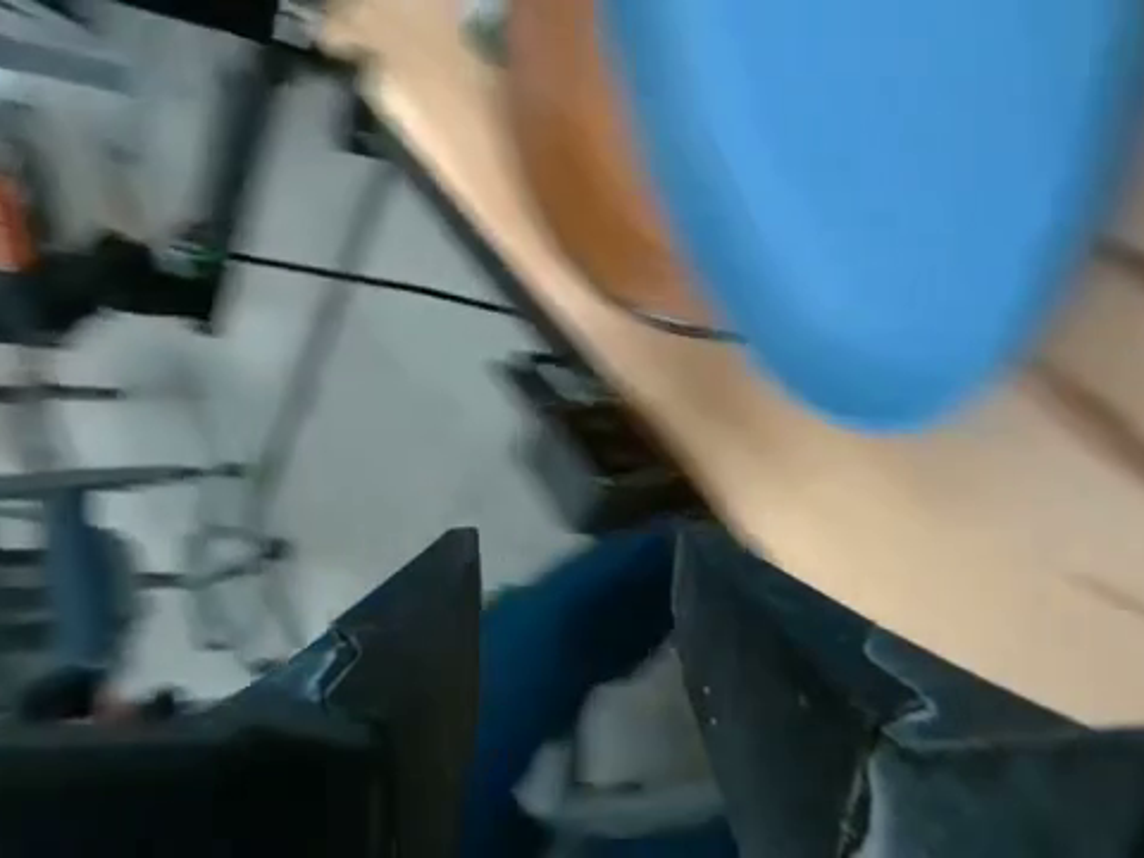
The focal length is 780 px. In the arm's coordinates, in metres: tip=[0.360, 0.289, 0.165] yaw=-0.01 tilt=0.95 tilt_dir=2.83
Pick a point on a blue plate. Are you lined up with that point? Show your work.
Blue plate: pixel (885, 139)
Where the gripper would land if lowered straight down: (1040, 454)
Gap right in the picture ~ -0.029 m
Gap up in the picture ~ 0.082 m
Picture right, in the arm's axes = (cos(yaw), sin(yaw)) = (cos(-0.01), sin(-0.01)) = (1.000, -0.010)
Picture up, in the arm's axes = (-sin(yaw), cos(yaw)) = (0.010, 1.000)
Move = gap right * picture right + gap up * picture up = -0.029 * (1.000, -0.010) + 0.082 * (0.010, 1.000) = (-0.028, 0.082) m
Goal = tip + move = (0.360, 0.289) + (-0.028, 0.082) = (0.332, 0.371) m
Length of the move = sqrt((-0.028)**2 + 0.082**2) = 0.087 m
Lined up (within 0.02 m)? 0.087 >= 0.02, so no
